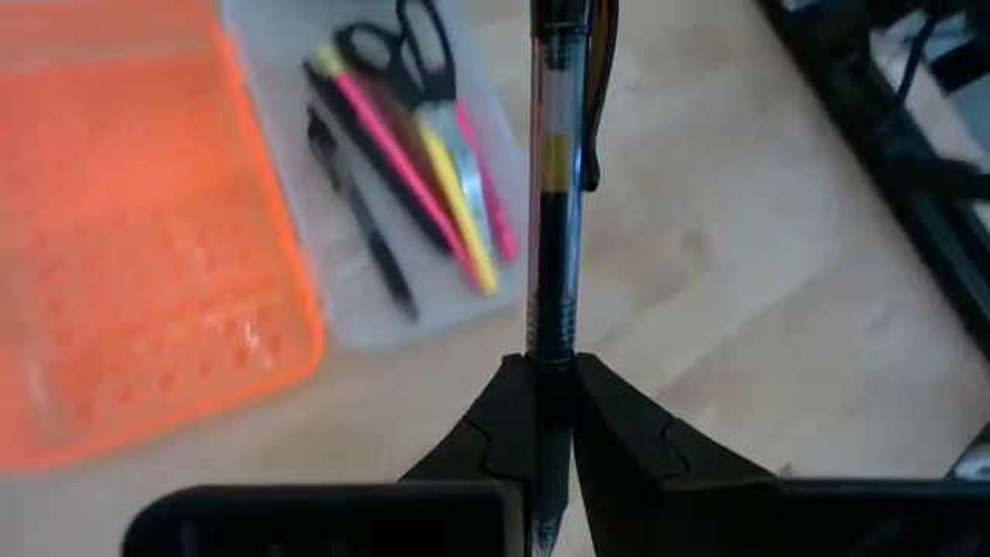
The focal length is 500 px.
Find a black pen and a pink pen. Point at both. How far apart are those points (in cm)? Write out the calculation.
Black pen: pixel (320, 138), depth ≈ 29.4 cm
Pink pen: pixel (492, 201), depth ≈ 31.8 cm
Gap across the image ≈ 10.6 cm
Depth gap = 31.8 - 29.4 = 2.4 cm
Straight-line distance = √(gap across the image² + depth gap²) = √(10.6² + 2.4²) = 10.9 cm
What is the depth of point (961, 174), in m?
0.42
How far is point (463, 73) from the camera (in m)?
0.34
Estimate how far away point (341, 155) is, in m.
0.30
